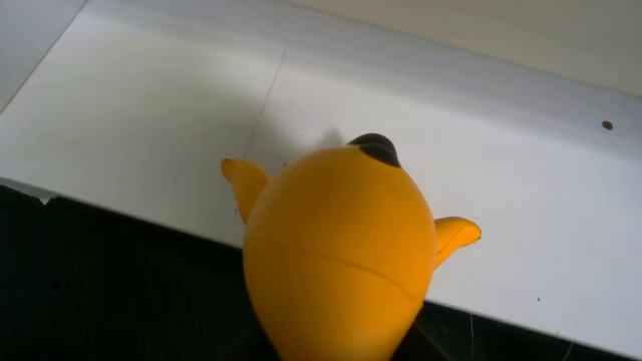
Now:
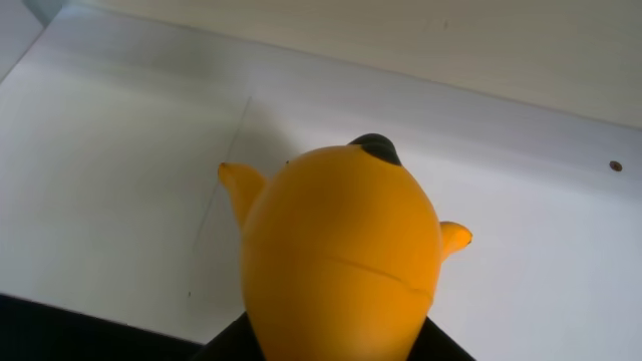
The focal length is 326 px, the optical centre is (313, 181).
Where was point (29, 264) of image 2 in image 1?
[113, 177]
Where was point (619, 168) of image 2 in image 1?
[610, 127]
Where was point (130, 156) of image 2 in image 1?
[191, 97]
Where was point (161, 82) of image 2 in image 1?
[214, 37]
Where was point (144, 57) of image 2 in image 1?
[199, 14]
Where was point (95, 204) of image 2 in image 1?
[163, 133]
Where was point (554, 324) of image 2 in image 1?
[544, 249]
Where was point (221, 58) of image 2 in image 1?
[266, 18]
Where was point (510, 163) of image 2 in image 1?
[516, 120]
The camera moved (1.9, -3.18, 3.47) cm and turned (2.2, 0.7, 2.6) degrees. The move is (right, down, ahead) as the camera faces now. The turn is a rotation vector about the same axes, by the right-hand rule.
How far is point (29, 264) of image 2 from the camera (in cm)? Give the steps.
In image 1: (113, 177)
Lens distortion: small
Without the rotation = (113, 177) rotated by (-2.2, -0.7, -2.6) degrees = (108, 199)
Disparity in x = 108 - 29 = 79 px
Pixels from centre = 108 - 313 = -205 px
Depth = (focal length × move right - pixels from centre × move ahead) / disparity = (326 × 1.9 - (-205) × 3.47) / 79 = (619.4 - (-711.35)) / 79 = 1330.75 / 79 = 16.8 cm
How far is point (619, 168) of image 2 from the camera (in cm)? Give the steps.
In image 1: (610, 127)
Lens distortion: small
Without the rotation = (610, 127) rotated by (-2.2, -0.7, -2.6) degrees = (599, 127)
Disparity in y = 127 - 168 = -41 px
Pixels from centre = 127 - 181 = -54 px
Depth = (focal length × move down - pixels from centre × move ahead) / disparity = (326 × (-3.18) - (-54) × 3.47) / (-41) = (-1036.68 - (-187.38)) / (-41) = -849.3 / (-41) = 20.7 cm
